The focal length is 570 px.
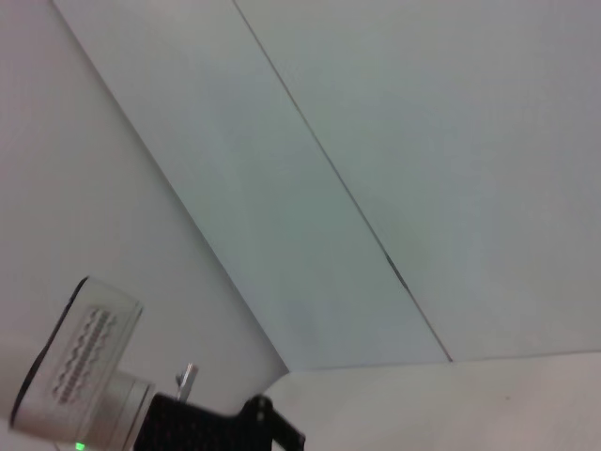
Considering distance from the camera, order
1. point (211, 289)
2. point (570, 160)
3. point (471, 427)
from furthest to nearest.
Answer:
1. point (211, 289)
2. point (471, 427)
3. point (570, 160)

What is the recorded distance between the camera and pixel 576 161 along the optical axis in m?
0.46

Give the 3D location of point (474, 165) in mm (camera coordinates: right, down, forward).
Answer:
(156, -57, 532)

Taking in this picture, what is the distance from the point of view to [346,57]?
57.7cm

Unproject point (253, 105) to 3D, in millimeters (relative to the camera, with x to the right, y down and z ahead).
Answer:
(-68, -154, 724)

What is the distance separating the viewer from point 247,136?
76.4 centimetres

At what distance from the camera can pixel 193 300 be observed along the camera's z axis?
3.233ft

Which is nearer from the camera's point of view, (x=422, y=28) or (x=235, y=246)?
(x=422, y=28)

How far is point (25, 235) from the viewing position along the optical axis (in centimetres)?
86.1

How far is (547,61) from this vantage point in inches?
17.26

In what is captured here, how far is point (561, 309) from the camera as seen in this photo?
54.4 cm

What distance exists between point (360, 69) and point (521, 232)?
0.22m

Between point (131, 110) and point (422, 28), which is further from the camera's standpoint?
point (131, 110)

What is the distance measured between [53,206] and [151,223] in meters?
0.15

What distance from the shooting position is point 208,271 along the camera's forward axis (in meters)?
1.01

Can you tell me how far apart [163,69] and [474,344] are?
565 millimetres

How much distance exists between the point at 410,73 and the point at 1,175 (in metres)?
0.64

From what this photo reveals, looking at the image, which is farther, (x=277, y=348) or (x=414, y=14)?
(x=277, y=348)

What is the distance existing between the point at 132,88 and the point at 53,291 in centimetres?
33.9

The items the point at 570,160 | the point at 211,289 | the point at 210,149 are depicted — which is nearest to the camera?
the point at 570,160

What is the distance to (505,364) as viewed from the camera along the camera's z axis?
24.46 inches

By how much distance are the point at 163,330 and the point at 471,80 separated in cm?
66.4

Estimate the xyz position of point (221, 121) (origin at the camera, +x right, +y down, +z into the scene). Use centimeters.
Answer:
(-11.9, -14.6, 79.1)
